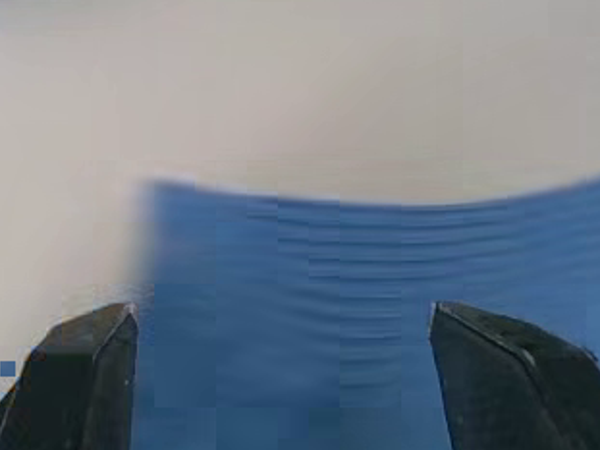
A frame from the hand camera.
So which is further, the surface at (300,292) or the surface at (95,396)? The surface at (300,292) is more distant.
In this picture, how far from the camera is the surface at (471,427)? It's about 3.4 inches away.
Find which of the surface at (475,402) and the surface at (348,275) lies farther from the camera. The surface at (348,275), I'd say.
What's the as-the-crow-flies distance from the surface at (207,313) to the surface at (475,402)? I'd say 2.5 inches.
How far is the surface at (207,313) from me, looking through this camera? Close to 5.4 inches.
